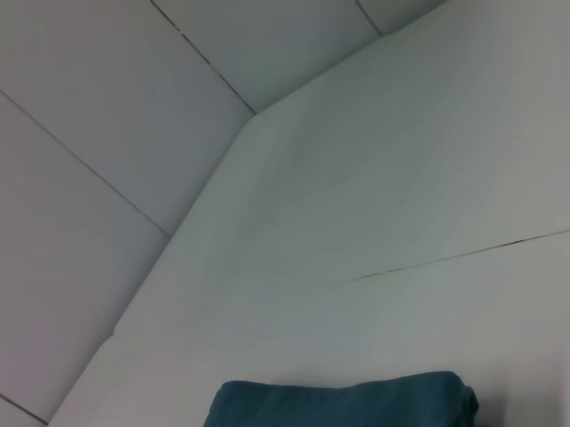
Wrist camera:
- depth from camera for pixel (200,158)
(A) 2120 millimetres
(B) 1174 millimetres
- (B) 1174 millimetres
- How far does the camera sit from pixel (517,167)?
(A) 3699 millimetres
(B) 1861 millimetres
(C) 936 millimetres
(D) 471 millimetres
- (D) 471 millimetres
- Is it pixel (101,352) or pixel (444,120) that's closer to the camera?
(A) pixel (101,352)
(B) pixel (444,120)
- (B) pixel (444,120)
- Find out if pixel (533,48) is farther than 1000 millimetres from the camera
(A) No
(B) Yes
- (A) No
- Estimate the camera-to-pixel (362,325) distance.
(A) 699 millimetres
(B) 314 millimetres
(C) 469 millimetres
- (C) 469 millimetres
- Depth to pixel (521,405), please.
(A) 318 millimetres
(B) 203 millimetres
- (A) 318 millimetres
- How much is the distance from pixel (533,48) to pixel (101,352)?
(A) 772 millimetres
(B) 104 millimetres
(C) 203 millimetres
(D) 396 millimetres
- (A) 772 millimetres
